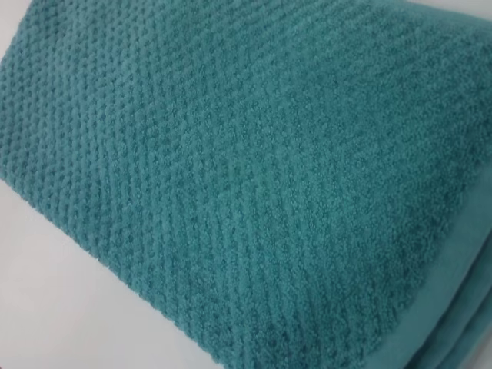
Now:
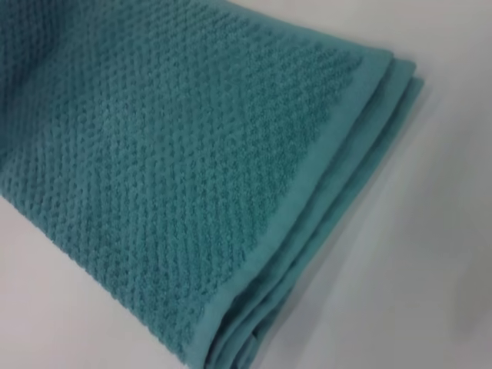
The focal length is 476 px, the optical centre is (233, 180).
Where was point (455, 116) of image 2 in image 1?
out of view
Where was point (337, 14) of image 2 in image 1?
out of view
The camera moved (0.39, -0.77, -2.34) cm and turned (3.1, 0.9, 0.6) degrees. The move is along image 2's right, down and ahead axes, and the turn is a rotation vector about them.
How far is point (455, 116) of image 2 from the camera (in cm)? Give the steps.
In image 1: out of view, so can't triangulate
Depth ~ 22.9 cm
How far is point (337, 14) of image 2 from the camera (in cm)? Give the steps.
In image 1: out of view, so can't triangulate
Depth ~ 25.3 cm
